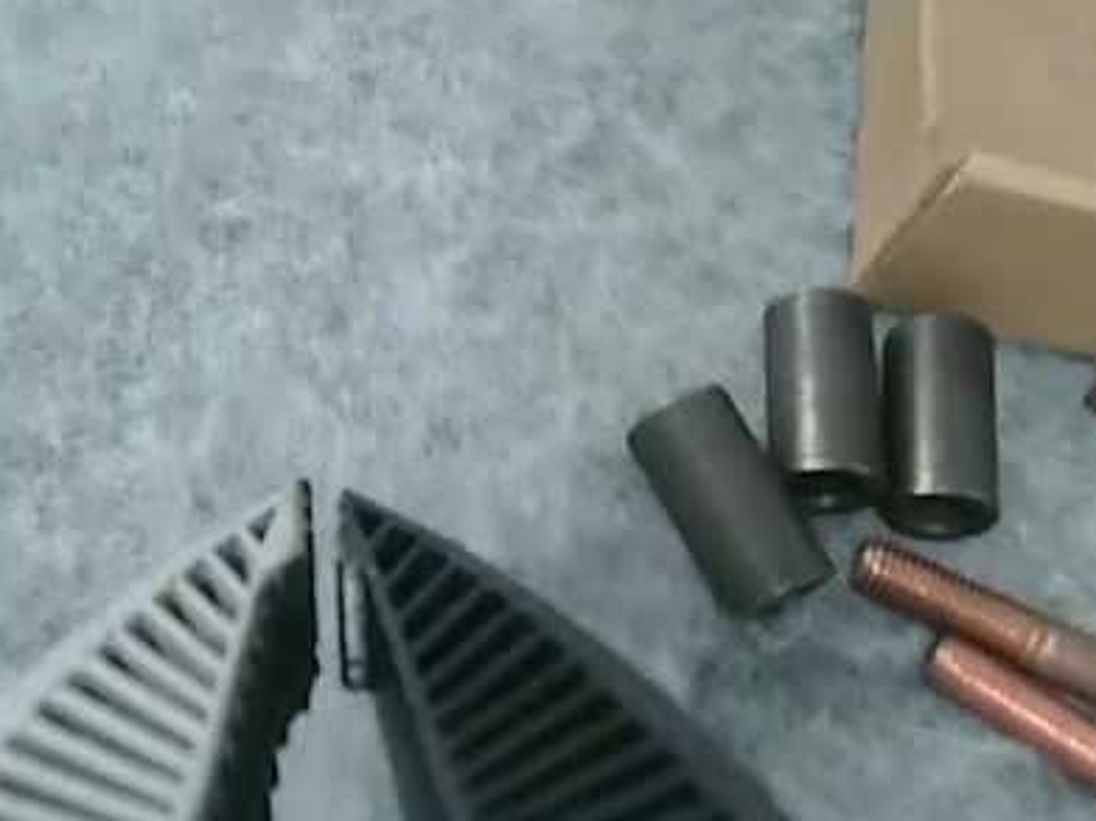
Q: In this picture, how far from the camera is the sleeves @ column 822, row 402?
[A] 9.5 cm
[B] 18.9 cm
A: B
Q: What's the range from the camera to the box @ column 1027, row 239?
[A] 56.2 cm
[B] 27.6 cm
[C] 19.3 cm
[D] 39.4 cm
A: C
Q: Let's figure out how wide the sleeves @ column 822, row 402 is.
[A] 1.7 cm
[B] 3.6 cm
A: A
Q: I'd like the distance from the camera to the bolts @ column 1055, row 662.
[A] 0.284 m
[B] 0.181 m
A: B
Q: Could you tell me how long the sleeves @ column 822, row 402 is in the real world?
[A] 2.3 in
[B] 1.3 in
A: B
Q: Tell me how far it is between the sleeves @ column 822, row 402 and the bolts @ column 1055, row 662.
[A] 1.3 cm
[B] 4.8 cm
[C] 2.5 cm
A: B
